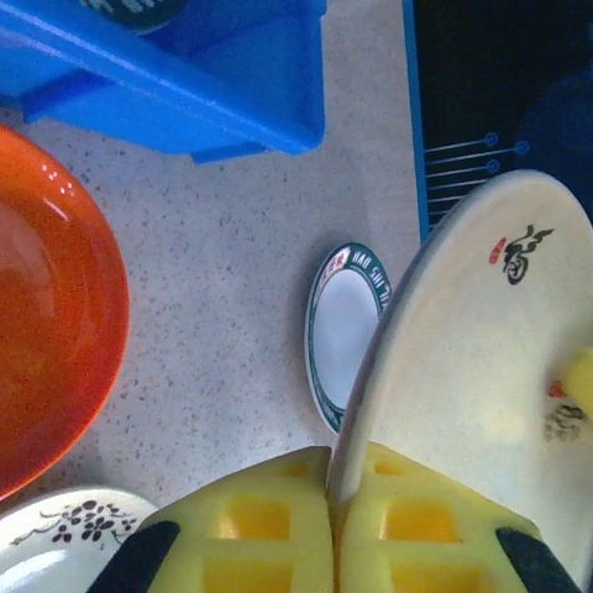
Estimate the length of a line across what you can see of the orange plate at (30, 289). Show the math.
Physical size ≈ 13.9 cm
Opposite edges: (30, 143), (30, 481)
Apparent size = 481 - 143 = 338 px
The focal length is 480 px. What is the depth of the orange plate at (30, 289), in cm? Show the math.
Distance = focal length · physical size / apparent size = 480 · 13.9 / 338 = 19.7 cm
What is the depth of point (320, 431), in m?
0.423
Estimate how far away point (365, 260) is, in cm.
47.6
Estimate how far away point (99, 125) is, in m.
0.229
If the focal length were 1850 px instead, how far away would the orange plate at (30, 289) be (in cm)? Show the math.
Distance = focal length · physical size / apparent size = 1850 · 13.9 / 338 = 76.1 cm
